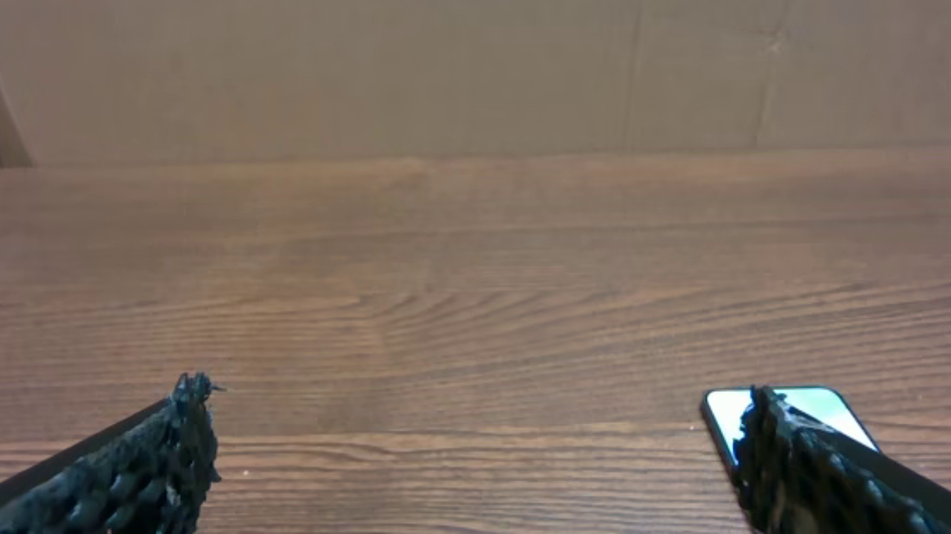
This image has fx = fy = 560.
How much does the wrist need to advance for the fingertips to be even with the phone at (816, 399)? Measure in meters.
0.160 m
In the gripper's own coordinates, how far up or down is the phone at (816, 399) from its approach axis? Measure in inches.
5.8 in down
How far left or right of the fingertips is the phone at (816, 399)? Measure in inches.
7.2 in to the right
